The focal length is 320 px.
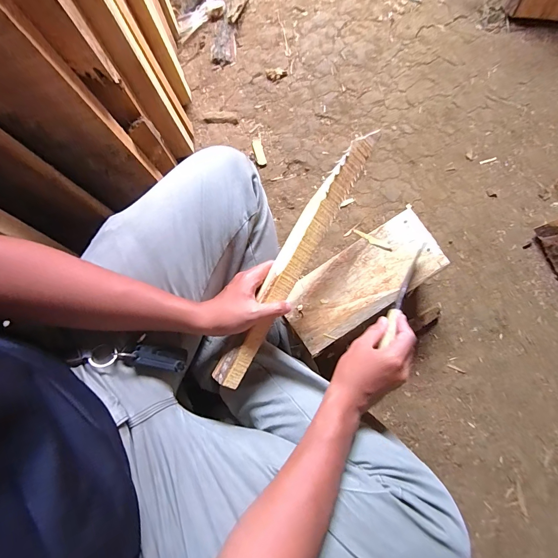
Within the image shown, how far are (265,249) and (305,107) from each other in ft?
1.386

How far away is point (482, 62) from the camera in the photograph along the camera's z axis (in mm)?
739

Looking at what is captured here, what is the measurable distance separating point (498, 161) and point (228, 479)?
79.3 centimetres

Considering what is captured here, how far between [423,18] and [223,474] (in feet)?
3.306

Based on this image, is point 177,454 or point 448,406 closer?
point 177,454

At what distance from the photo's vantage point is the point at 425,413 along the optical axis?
0.614 metres

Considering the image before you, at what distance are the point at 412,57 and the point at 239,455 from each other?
0.882 metres

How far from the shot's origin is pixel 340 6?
0.781 metres

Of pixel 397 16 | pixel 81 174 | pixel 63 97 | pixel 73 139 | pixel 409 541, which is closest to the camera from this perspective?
pixel 409 541

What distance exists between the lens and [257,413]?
487 mm

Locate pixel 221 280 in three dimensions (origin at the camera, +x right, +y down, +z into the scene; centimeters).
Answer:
(-8.8, 0.2, 49.3)

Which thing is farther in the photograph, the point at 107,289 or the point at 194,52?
the point at 194,52

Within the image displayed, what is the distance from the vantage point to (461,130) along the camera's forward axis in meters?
0.719

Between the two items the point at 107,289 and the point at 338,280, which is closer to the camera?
the point at 107,289

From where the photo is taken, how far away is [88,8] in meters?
0.455

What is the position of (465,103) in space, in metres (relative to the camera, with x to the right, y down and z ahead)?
(0.417, -0.393, 0.728)

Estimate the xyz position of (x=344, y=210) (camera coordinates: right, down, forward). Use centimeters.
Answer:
(14.0, -14.6, 69.6)

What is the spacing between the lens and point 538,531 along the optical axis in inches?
22.37

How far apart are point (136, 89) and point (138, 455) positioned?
566 mm

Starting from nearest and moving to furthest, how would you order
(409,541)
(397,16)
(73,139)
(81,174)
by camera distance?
(409,541) → (73,139) → (81,174) → (397,16)

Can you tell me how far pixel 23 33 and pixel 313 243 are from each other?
0.413m

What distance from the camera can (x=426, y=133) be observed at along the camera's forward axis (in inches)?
28.27

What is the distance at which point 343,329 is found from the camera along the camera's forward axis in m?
0.537
